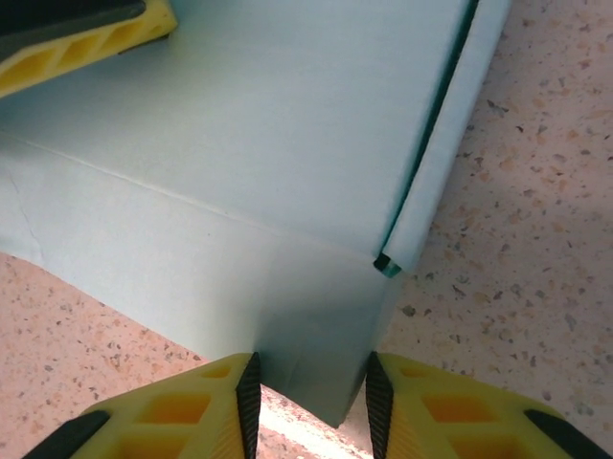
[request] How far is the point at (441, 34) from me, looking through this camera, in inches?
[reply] Close to 3.3 inches.
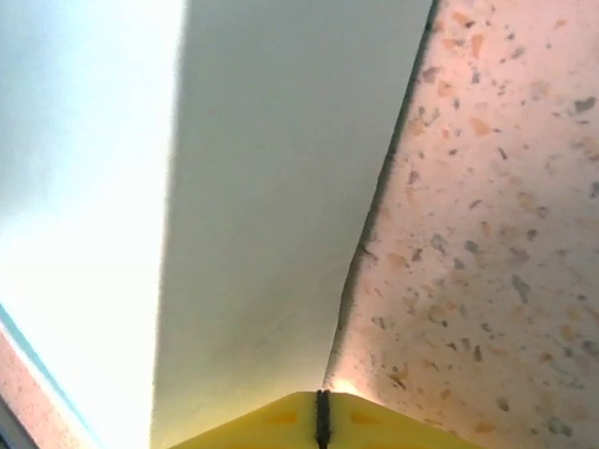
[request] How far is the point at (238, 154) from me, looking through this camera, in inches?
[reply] Close to 2.5 inches.
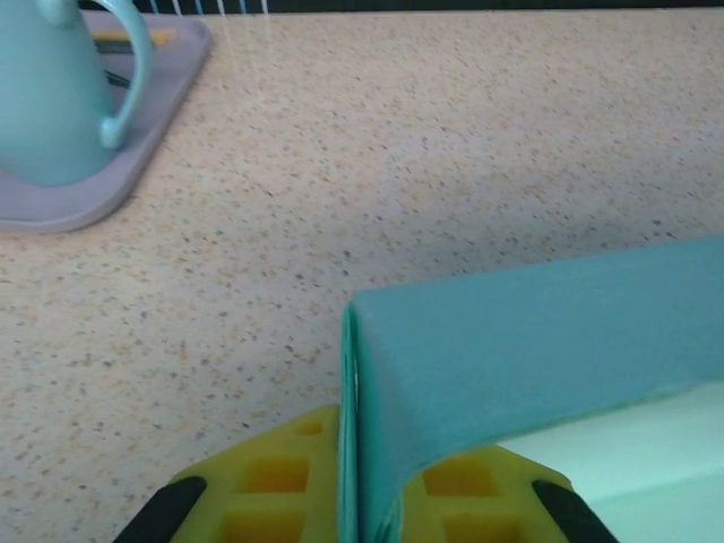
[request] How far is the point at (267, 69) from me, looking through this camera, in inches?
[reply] Close to 12.7 inches.
